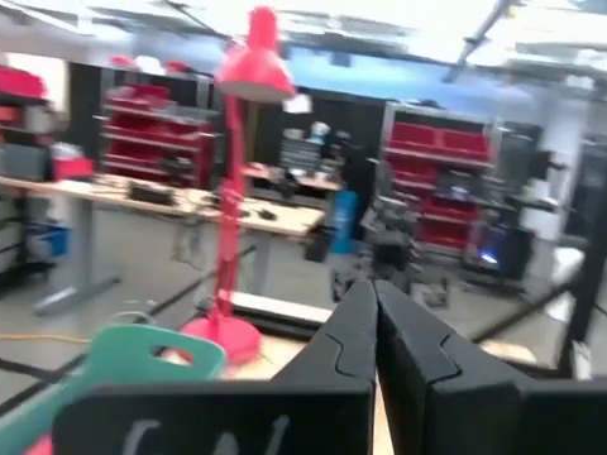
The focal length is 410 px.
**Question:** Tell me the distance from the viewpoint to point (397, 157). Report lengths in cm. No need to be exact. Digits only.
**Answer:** 438

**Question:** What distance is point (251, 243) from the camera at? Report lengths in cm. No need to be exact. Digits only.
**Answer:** 262

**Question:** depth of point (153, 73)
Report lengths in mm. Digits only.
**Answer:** 4074

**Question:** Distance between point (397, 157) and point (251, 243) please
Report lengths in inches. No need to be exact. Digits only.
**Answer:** 94

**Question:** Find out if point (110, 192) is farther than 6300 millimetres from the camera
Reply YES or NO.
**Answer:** NO.

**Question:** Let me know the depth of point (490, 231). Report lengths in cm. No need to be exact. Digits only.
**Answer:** 394

